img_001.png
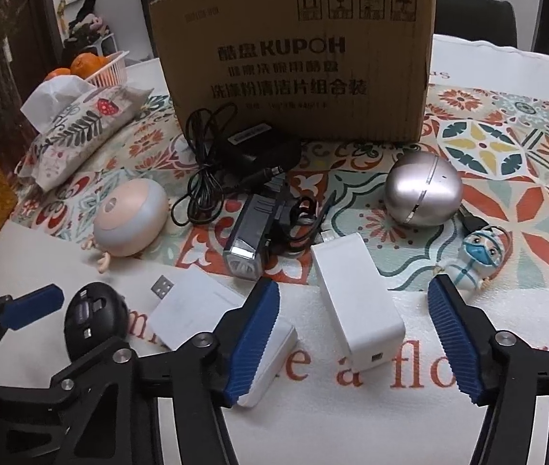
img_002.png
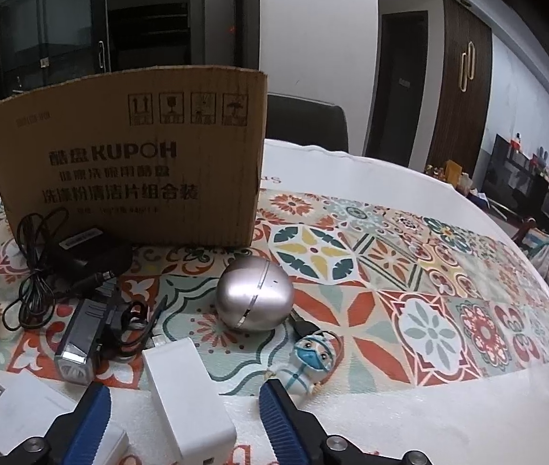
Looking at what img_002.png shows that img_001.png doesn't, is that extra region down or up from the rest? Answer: up
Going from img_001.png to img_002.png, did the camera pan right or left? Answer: right
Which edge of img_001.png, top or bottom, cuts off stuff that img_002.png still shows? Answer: top
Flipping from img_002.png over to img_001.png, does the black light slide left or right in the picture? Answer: right
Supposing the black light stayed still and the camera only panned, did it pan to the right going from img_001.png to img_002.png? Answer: yes
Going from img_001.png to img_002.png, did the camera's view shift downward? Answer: no
